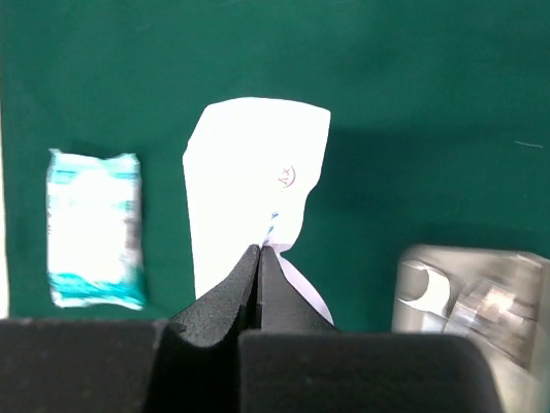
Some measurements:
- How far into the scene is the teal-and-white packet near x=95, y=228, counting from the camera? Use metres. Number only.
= 0.254
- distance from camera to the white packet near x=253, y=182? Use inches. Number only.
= 5.8
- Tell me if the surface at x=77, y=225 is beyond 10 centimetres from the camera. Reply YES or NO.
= YES
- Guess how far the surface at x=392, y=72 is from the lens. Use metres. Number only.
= 0.250
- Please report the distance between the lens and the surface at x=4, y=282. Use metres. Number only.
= 0.292
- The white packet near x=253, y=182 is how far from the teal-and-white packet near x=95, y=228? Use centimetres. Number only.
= 15.2
